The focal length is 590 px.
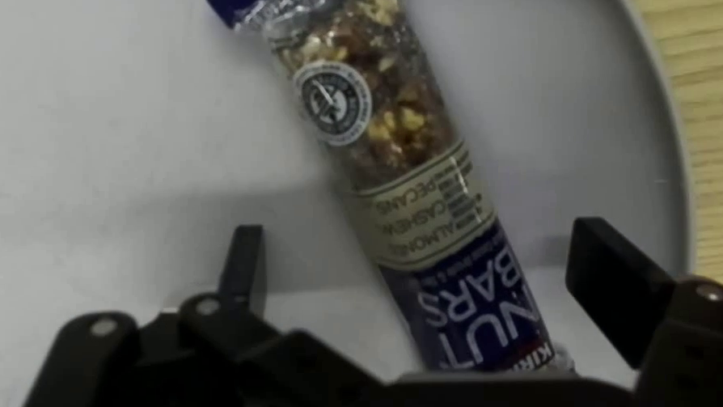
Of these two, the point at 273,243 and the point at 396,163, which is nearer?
the point at 396,163

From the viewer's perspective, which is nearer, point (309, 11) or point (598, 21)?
point (309, 11)

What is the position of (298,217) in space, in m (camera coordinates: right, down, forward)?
(-0.017, 0.004, 0.162)

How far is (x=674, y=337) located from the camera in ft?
0.329

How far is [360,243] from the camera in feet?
0.543

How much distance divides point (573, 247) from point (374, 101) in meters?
0.068

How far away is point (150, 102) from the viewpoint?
14.6 centimetres

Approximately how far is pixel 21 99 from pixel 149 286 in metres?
0.058

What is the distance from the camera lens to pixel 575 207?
0.571 ft

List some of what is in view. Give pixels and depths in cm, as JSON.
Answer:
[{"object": "nut bar", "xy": [384, 106], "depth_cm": 13.8}, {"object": "round grey plate", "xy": [27, 98], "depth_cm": 13.9}]

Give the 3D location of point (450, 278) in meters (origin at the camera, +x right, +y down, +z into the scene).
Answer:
(0.022, 0.019, 0.151)

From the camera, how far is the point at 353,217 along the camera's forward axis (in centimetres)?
15.6

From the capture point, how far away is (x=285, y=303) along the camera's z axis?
16.7cm

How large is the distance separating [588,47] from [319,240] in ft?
0.290

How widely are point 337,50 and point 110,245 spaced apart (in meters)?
0.080

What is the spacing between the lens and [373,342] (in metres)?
0.176

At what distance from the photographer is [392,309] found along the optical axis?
0.174 m
